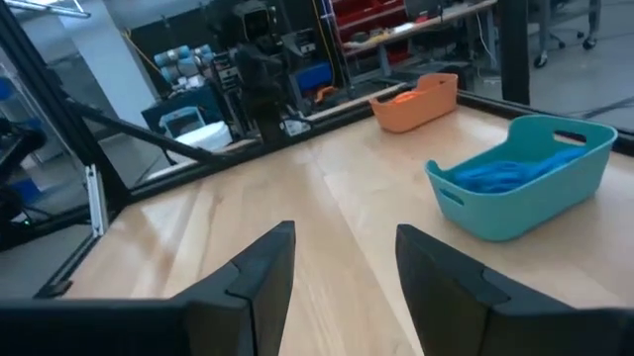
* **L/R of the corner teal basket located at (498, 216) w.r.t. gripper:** Right.
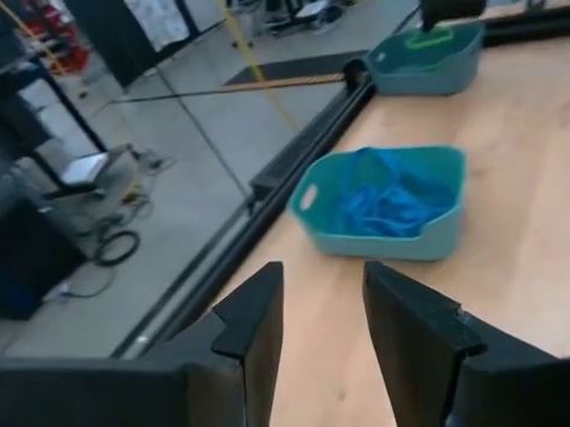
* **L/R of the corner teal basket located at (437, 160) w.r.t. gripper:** Right.
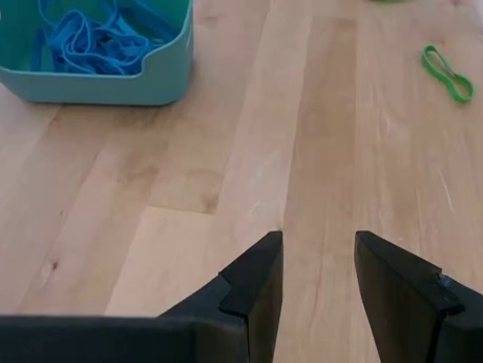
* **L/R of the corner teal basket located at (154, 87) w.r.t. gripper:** Left.
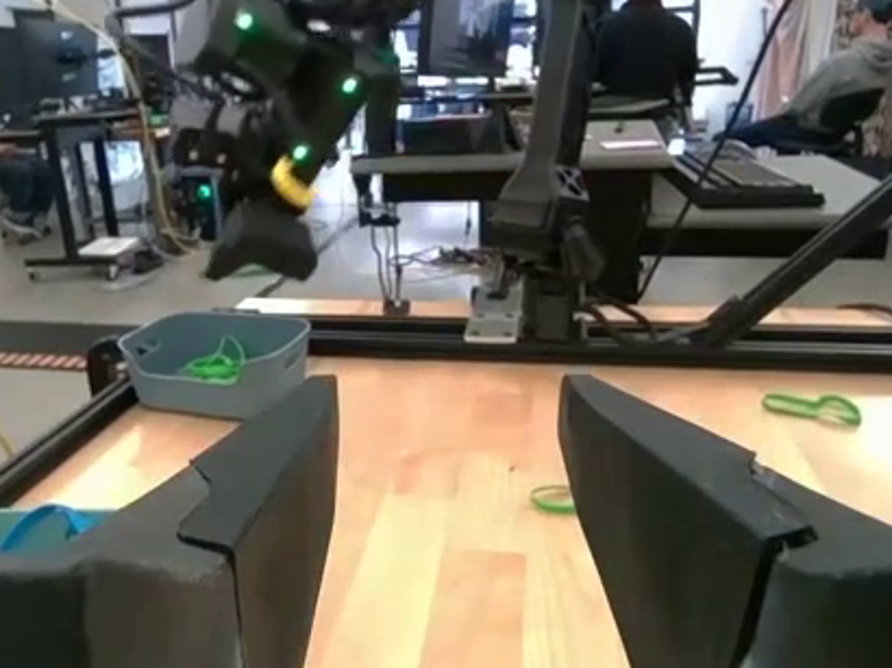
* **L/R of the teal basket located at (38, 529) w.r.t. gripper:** Left.
